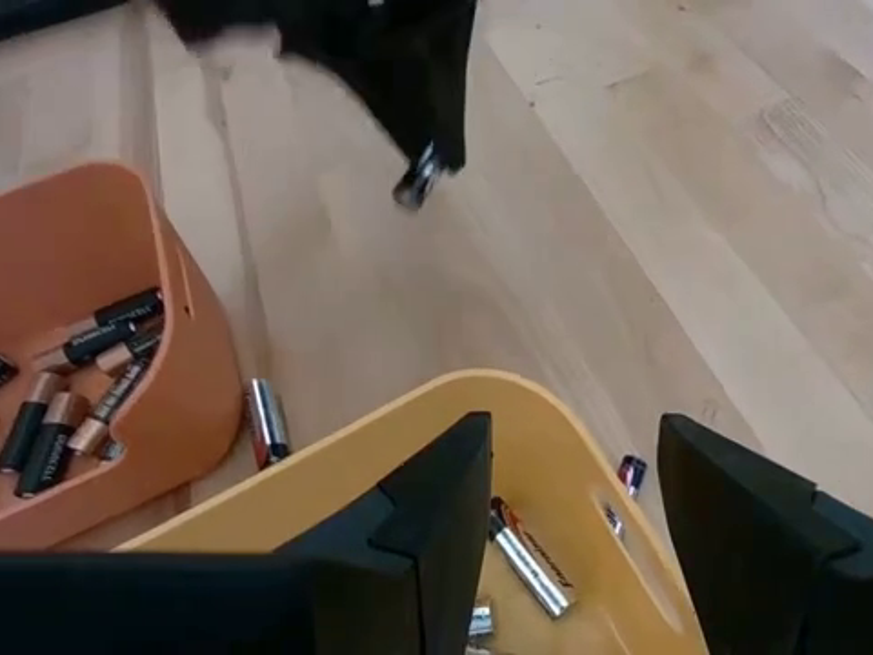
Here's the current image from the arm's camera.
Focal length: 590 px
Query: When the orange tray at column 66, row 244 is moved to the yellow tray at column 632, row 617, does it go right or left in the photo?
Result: Right.
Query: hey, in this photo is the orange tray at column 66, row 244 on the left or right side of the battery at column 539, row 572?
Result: Left.
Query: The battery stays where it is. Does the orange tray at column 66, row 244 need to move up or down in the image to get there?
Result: Down.
